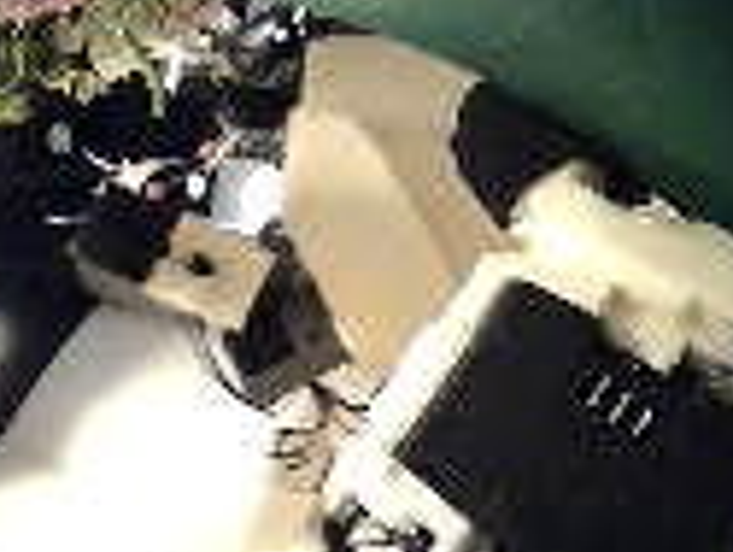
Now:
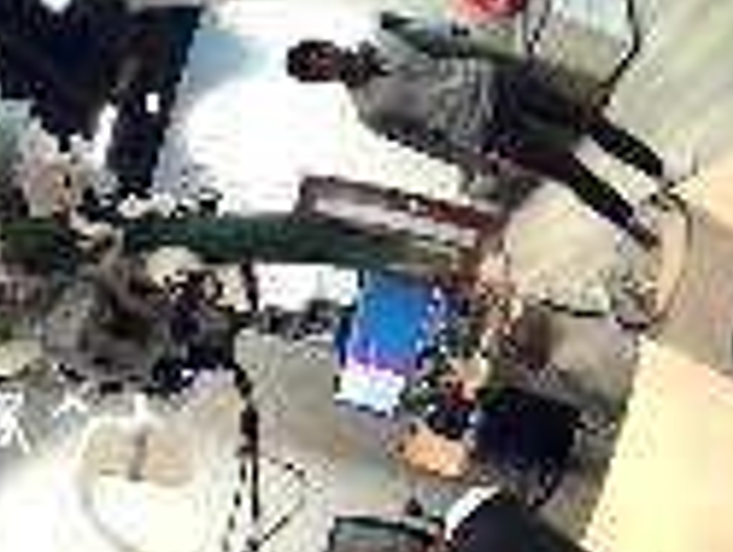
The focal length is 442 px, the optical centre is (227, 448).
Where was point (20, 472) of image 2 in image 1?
[114, 395]
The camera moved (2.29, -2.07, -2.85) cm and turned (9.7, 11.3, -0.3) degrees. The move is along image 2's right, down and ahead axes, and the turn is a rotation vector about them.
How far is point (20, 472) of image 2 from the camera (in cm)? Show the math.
Same point in image 1: (114, 395)
Lens distortion: too large to triangulate
Depth ≈ 262.8 cm
